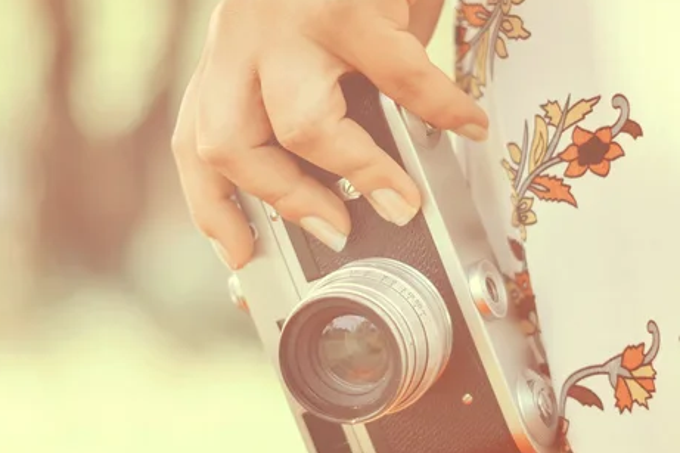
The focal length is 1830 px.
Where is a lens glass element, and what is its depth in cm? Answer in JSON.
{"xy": [354, 351], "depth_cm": 57.9}
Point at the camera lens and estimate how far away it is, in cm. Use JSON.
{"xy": [365, 341], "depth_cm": 57.9}
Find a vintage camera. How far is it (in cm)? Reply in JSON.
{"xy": [399, 329], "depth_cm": 55.7}
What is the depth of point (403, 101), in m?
0.56
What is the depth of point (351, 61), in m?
0.54
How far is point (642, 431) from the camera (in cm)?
51.0
